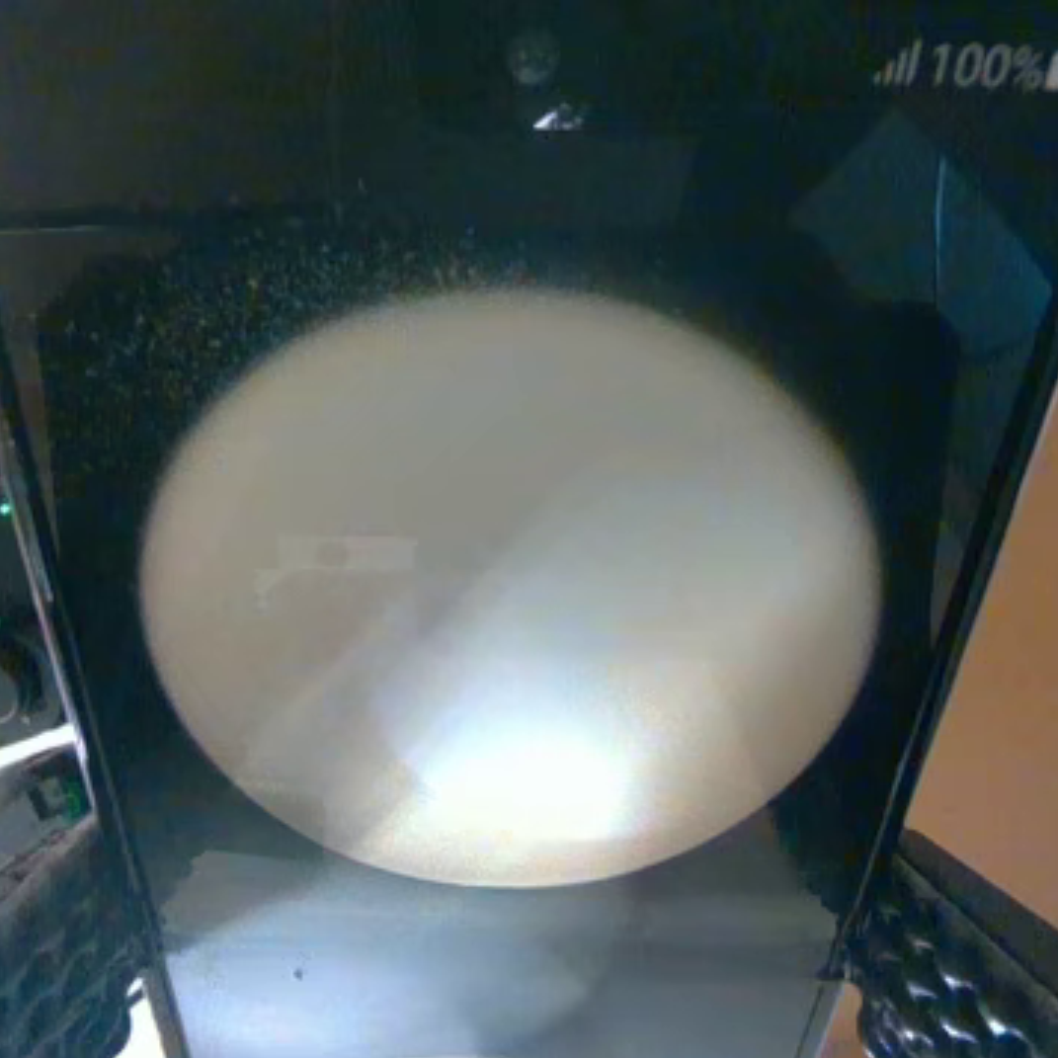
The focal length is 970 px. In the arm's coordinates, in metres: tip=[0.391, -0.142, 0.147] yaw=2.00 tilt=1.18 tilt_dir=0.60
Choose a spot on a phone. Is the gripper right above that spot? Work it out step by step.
Phone: at (514, 534)
Where the gripper would land: (504, 875)
Error right in the image: about 0.013 m
Error up in the image: about 0.025 m
Image right, in the arm's axes = (cos(yaw), sin(yaw)) = (cos(2.00), sin(2.00)) = (-0.416, 0.909)
Image up, in the arm's axes = (-sin(yaw), cos(yaw)) = (-0.909, -0.416)
Move = error right * image right + error up * image up = 0.013 * (-0.416, 0.909) + 0.025 * (-0.909, -0.416) = (-0.028, 0.001) m
New position = tip + move = (0.391, -0.142) + (-0.028, 0.001) = (0.363, -0.141) m
Distance to move = sqrt((-0.028)^2 + 0.001^2) = 0.028 m
Lined up (within 0.02 m)? 0.028 >= 0.02, so no
